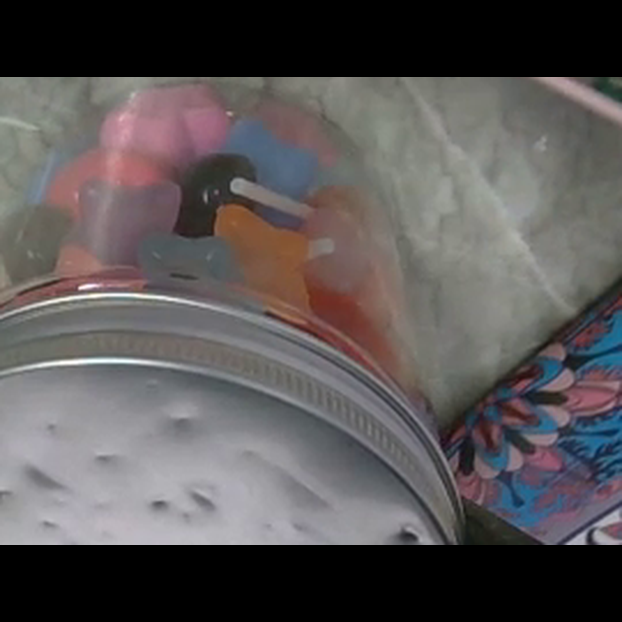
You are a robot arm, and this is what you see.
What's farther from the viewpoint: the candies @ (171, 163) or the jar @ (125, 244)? The candies.
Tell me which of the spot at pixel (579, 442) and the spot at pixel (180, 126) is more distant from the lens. The spot at pixel (579, 442).
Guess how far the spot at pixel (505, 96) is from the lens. 0.187 m.
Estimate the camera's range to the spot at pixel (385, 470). 0.105 m.
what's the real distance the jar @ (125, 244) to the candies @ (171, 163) 0.029 m.
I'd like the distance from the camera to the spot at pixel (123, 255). 0.122 m.
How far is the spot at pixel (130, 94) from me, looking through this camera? 0.184 m.
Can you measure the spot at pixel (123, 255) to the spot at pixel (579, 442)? 0.135 m.
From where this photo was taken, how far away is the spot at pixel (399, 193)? 0.197 m.
